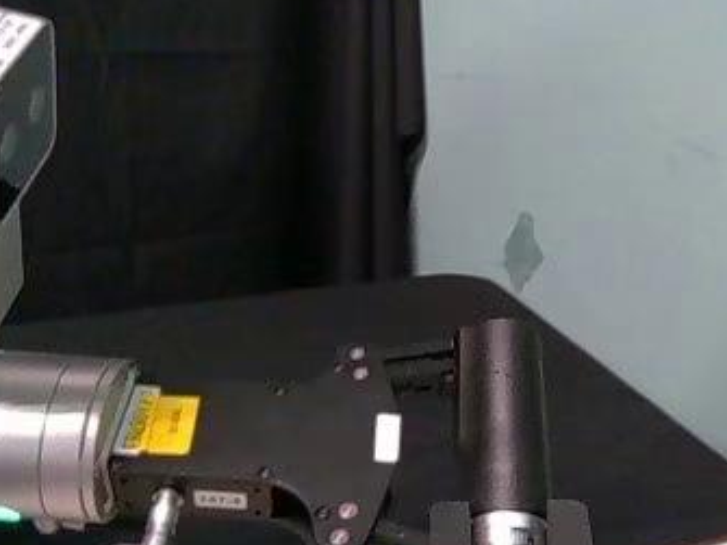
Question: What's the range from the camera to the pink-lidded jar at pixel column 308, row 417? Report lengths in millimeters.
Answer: pink-lidded jar not visible

Question: Quick one: how much further out is the point at column 547, row 374 than the point at column 419, row 500? Report lengths in millimeters.
Answer: 131

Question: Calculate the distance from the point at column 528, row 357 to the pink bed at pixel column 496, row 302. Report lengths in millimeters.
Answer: not visible

Question: Give a pixel on any barrel, and its distance along the optical axis in millimeters.
Answer: column 504, row 431, 164 mm

Question: What's the camera's distance to the point at column 235, row 352? Report lengths in millimeters.
Answer: 618

